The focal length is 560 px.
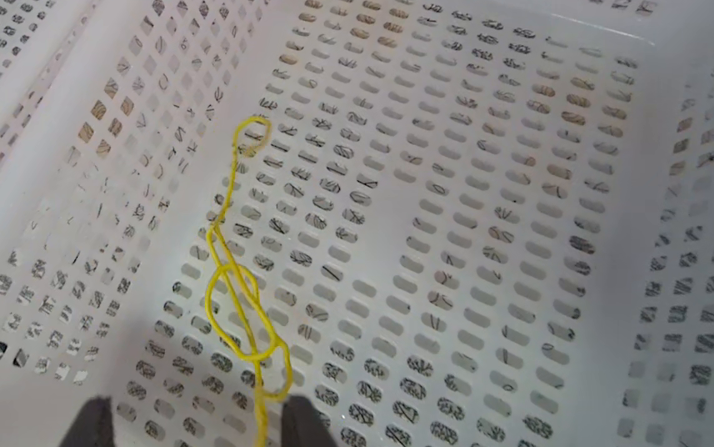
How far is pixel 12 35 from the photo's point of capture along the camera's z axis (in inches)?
12.09

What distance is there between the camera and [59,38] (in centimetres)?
19.9

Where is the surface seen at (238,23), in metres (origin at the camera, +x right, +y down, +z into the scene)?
(-0.061, -0.099, 0.286)

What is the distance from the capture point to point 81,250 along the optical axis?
0.22 m

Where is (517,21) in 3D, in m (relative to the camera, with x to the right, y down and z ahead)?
(0.083, -0.103, 0.323)

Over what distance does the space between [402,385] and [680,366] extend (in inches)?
3.81

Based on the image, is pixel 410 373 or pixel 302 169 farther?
pixel 302 169

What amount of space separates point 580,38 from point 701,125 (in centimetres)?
6.8

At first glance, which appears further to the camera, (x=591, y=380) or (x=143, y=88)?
(x=591, y=380)

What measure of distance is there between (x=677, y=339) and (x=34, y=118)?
25.1 centimetres

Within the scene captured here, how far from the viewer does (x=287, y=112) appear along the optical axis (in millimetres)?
304

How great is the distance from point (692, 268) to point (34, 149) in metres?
0.25

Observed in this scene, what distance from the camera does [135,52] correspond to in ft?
0.71

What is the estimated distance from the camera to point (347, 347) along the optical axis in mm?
275

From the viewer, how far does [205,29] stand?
0.26 metres

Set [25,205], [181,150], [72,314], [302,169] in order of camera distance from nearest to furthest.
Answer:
1. [25,205]
2. [72,314]
3. [181,150]
4. [302,169]

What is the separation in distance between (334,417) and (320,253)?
0.217 ft

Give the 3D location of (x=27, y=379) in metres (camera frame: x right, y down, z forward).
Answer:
(-0.131, 0.061, 0.213)

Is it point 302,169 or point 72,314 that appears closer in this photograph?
point 72,314

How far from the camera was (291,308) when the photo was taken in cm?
27.7

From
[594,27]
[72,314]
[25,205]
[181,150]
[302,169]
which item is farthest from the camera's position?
[594,27]

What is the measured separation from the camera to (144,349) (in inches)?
10.53

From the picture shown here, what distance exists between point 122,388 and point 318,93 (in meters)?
0.17
